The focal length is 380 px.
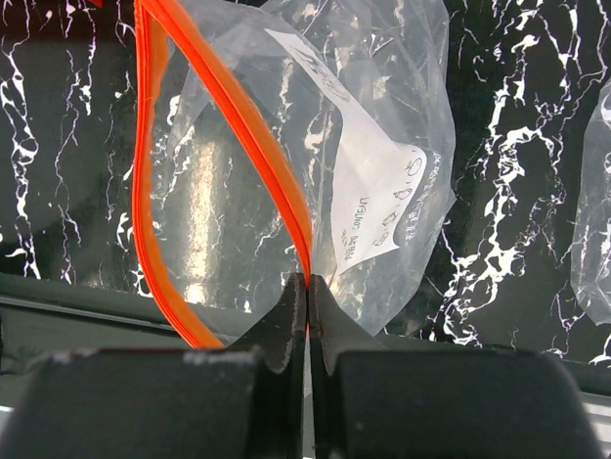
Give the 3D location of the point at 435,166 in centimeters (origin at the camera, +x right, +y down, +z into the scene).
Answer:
(11.2, -5.4, 32.8)

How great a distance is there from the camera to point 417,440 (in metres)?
0.029

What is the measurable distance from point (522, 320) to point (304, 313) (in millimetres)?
350

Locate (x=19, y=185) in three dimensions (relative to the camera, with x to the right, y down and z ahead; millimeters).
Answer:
(-287, -44, 385)

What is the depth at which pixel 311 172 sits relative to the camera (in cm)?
31.5

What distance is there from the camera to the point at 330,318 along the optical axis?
0.320 ft

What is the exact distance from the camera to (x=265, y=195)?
367mm

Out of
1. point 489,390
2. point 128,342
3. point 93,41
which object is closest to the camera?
point 489,390

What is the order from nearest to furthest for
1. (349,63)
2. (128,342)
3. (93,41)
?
(349,63)
(93,41)
(128,342)

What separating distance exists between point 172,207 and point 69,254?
0.124m

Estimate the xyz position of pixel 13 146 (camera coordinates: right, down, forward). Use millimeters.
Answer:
(-287, -82, 377)

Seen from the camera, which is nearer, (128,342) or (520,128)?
(520,128)

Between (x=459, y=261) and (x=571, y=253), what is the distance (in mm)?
104

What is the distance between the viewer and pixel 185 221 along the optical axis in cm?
37.9

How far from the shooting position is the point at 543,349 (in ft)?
1.236

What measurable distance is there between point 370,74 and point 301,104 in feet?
0.202

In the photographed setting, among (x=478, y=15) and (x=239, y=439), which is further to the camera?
(x=478, y=15)

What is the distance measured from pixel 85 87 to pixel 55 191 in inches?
4.21

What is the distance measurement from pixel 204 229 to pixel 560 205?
13.27 inches

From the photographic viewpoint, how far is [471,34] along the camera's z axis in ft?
1.064

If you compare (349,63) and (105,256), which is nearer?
(349,63)

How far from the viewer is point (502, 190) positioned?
348mm

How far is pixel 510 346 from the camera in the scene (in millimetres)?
379
